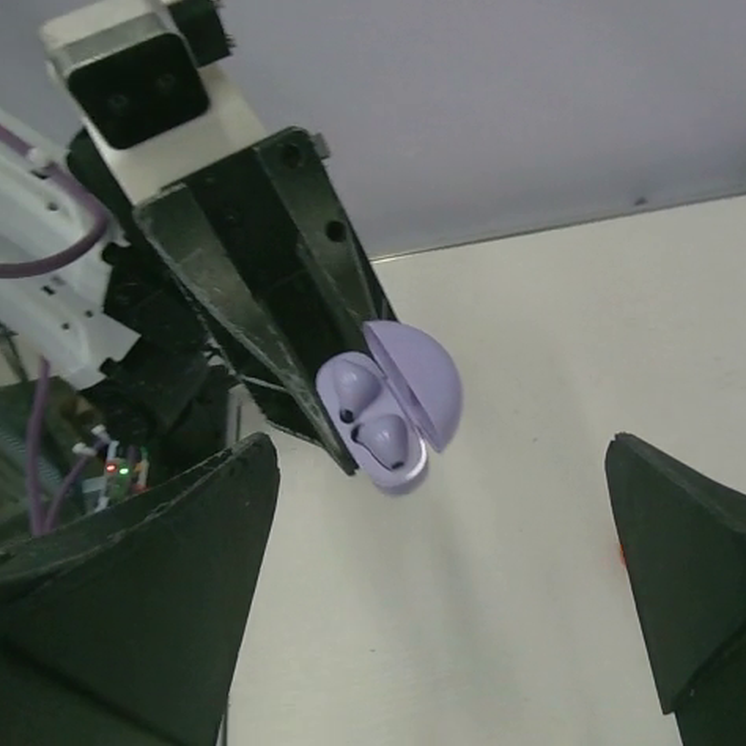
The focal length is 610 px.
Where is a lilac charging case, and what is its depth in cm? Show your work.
Pixel: (413, 367)
Edge pixels: (348, 446), (444, 351)
Size in pixels = sqrt((444 - 348)^2 + (446 - 351)^2) = 135 px
Actual size: about 4.2 cm
Depth = focal length * actual size / size in pixels = 610 * 4.2 / 135 = 19.0 cm
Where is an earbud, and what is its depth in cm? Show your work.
Pixel: (381, 435)
Edge pixels: (368, 422), (407, 454)
Size in pixels = sqrt((407 - 368)^2 + (454 - 422)^2) = 50 px
Actual size: about 1.5 cm
Depth = focal length * actual size / size in pixels = 610 * 1.5 / 50 = 18.3 cm
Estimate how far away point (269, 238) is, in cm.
24.5
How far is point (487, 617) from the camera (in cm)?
45.9
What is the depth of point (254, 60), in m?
0.627
